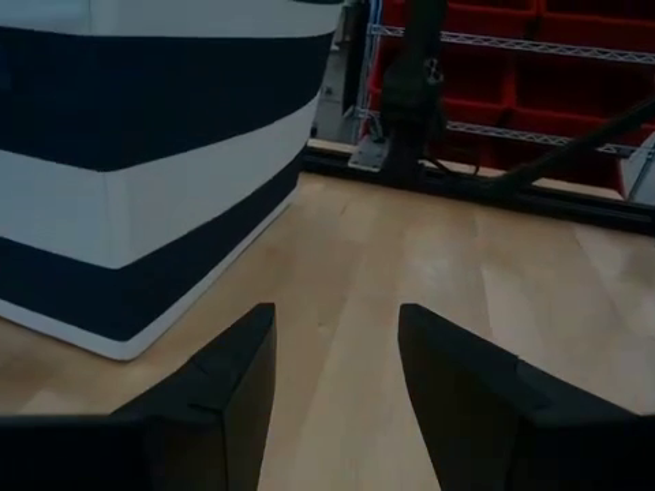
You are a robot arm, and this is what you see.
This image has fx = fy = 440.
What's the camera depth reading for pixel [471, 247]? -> 52 cm.
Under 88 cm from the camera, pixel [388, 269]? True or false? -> True.
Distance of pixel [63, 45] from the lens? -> 18 cm.
